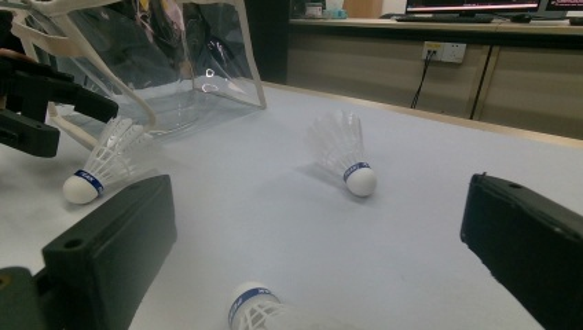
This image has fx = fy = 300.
What depth would a depth sensor at the camera report for the spot at (267, 154)? Roughly is fine. Answer: I'd say 34 cm.
What depth would a depth sensor at the camera report for the spot at (270, 200)? Roughly is fine. Answer: I'd say 26 cm.
What depth would a depth sensor at the camera report for the spot at (336, 184)? Roughly is fine. Answer: I'd say 28 cm.
What depth would a depth sensor at the camera report for the spot at (81, 171)? Roughly is fine. Answer: I'd say 25 cm.
What depth would a depth sensor at the camera report for the spot at (237, 250)? Roughly is fine. Answer: I'd say 21 cm.
What depth would a depth sensor at the camera report for the spot at (439, 235)? Roughly is fine. Answer: I'd say 22 cm.
